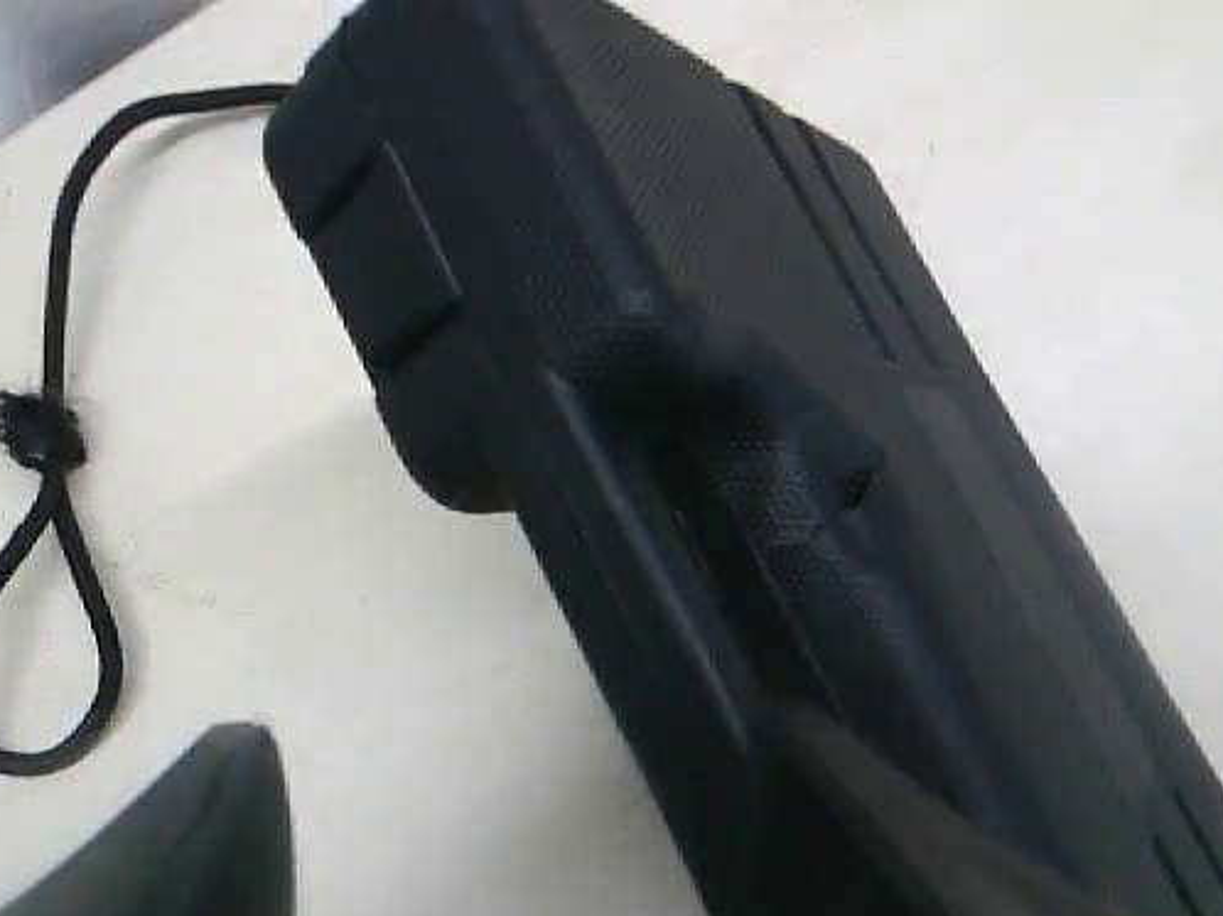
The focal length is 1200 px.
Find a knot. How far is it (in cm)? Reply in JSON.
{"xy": [38, 430], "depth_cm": 39.7}
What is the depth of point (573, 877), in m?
0.36
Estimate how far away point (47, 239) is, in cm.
41.4
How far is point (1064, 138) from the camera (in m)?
0.38
